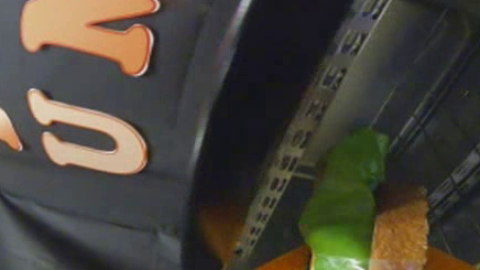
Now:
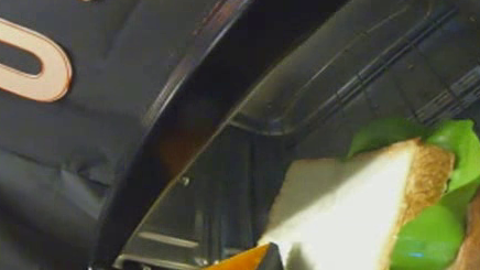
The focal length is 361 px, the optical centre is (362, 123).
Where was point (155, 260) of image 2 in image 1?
out of view
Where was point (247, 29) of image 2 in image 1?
[236, 107]
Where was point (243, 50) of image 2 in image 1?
[241, 125]
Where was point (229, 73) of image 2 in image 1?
[238, 147]
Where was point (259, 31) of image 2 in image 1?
[248, 106]
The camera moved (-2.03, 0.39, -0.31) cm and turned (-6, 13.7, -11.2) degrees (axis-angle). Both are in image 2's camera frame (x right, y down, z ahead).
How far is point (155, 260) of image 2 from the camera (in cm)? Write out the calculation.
Same point in image 1: out of view, so can't triangulate
Depth by eye ≈ 20.9 cm
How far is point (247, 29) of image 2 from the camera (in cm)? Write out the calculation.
Same point in image 1: (236, 107)
Lens distortion: too large to triangulate
Depth by eye ≈ 7.4 cm
